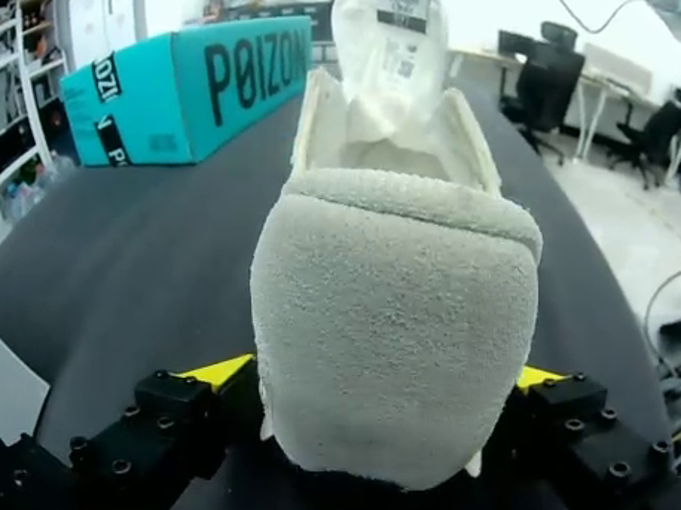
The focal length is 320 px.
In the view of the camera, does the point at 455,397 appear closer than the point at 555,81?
Yes

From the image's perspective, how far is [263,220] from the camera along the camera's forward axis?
0.781ft

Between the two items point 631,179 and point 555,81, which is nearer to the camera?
point 555,81

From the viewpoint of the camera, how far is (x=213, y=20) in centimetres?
248.5

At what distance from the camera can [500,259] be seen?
0.178 ft

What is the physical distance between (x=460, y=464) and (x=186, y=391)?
7.8 cm

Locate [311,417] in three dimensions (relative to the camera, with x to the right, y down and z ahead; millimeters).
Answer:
(-8, 40, 70)

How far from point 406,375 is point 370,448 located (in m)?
0.027

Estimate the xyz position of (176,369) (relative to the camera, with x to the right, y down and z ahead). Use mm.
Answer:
(-89, 62, 145)

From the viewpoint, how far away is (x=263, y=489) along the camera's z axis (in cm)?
9.8

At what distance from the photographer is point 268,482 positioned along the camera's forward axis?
0.100 m

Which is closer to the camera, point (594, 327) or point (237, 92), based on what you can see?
point (594, 327)

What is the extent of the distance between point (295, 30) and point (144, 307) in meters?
0.521

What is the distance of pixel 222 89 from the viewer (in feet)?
1.088

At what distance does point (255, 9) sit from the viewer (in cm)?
211.9

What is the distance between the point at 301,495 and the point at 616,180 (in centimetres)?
303.4

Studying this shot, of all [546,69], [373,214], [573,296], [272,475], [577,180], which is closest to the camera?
[373,214]

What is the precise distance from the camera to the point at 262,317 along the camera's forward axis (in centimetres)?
6.6

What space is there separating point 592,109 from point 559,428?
11.599 ft

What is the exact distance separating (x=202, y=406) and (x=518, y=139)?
467 millimetres

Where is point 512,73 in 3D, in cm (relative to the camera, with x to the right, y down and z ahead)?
(139.7, -151.7, 200.9)

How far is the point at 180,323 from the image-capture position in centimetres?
16.7

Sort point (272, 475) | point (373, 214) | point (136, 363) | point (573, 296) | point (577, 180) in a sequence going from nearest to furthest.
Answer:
point (373, 214)
point (272, 475)
point (136, 363)
point (573, 296)
point (577, 180)
